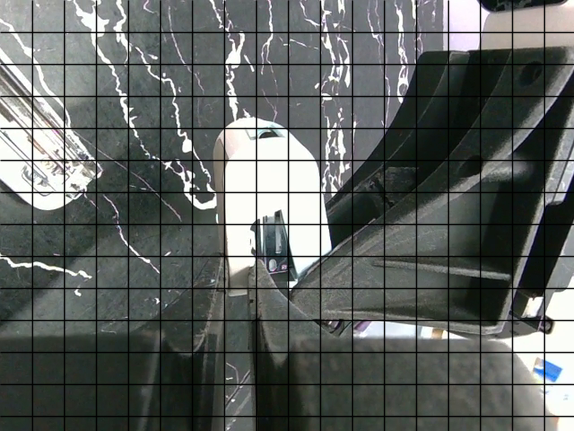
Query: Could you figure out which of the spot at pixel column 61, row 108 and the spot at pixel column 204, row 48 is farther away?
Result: the spot at pixel column 204, row 48
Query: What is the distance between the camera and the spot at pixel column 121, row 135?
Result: 16.5 cm
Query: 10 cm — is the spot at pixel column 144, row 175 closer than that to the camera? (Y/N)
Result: N
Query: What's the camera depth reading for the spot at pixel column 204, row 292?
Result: 10.3 cm
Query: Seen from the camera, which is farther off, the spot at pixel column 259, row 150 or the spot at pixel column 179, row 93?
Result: the spot at pixel column 179, row 93
